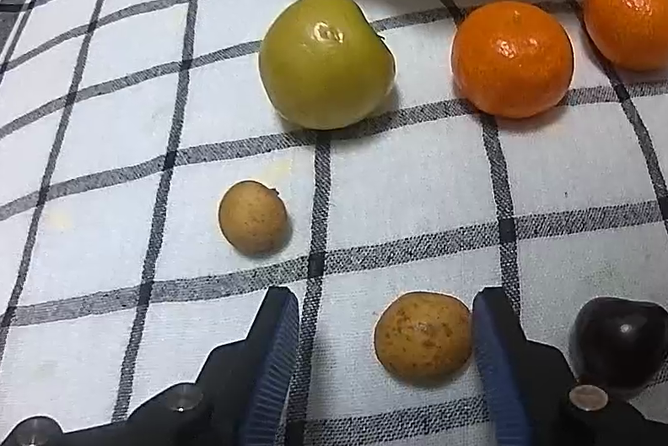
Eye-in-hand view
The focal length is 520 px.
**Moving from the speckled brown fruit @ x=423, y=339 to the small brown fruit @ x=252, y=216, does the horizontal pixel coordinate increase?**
No.

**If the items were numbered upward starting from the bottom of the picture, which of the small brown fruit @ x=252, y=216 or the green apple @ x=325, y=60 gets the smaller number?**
The small brown fruit.

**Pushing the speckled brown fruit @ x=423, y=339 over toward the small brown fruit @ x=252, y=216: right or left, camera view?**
Left.

